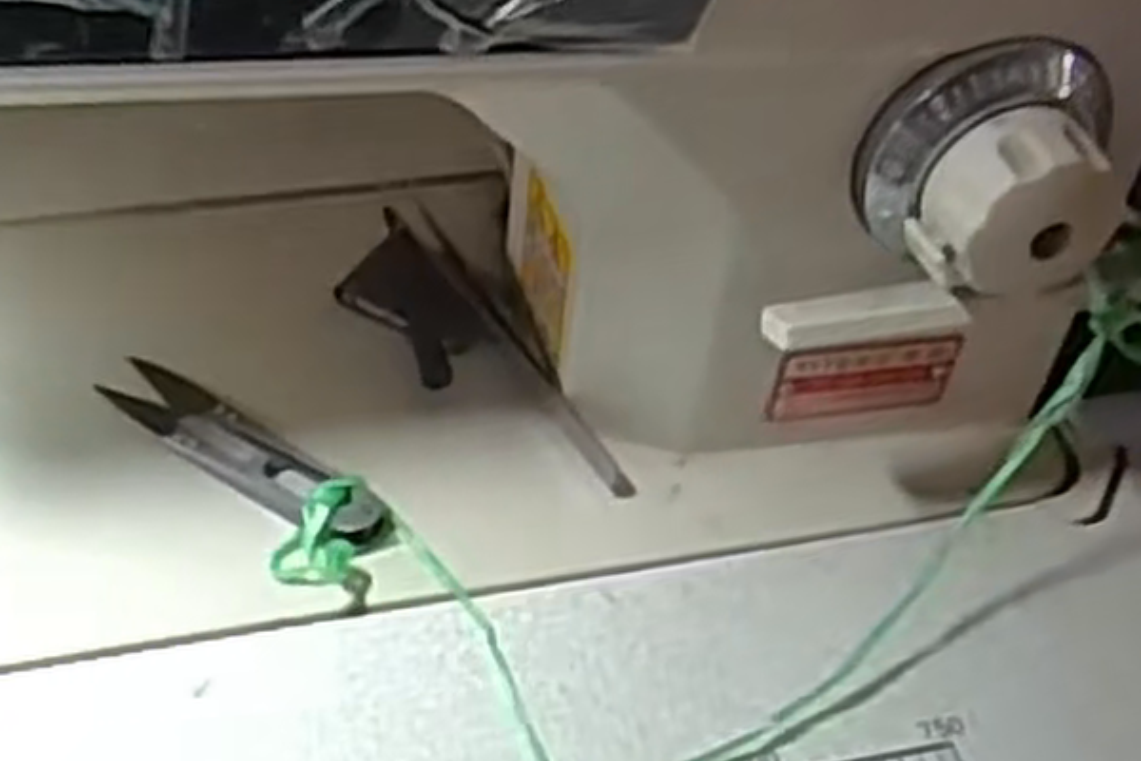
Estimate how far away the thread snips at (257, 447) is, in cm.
42.0
